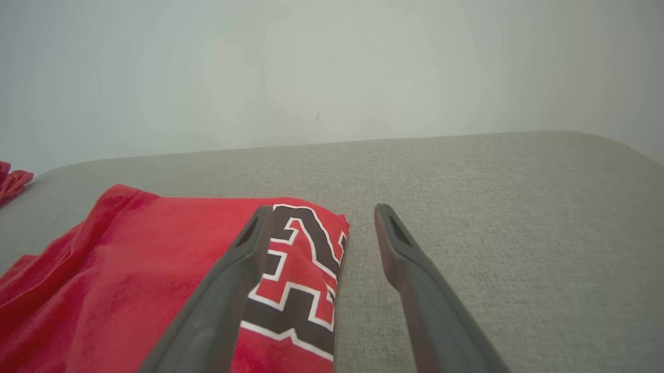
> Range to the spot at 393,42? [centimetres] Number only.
44.9
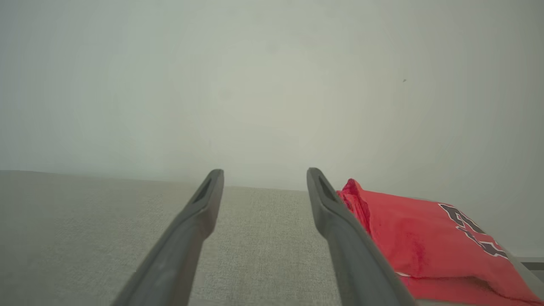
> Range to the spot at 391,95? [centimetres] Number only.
43.6
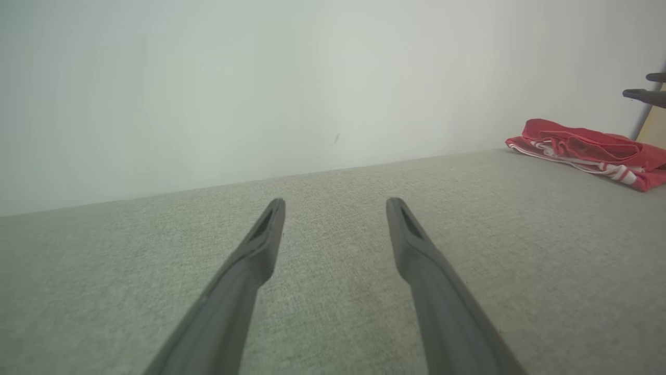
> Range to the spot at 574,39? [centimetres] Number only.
58.9
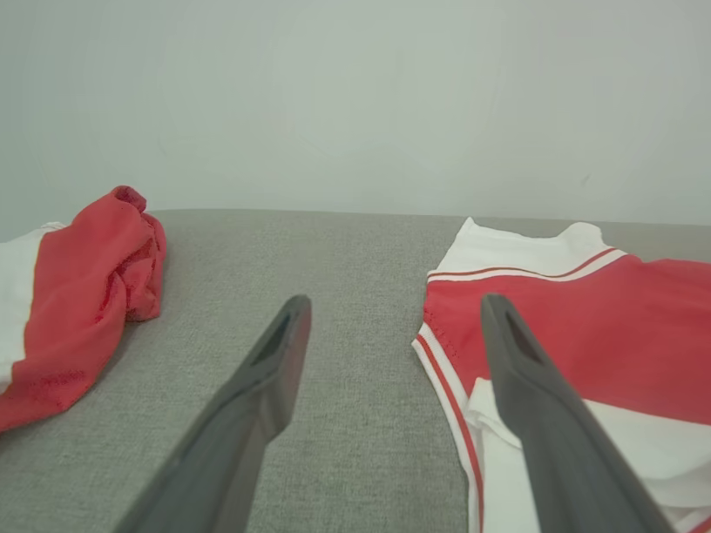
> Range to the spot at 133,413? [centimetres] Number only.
22.3
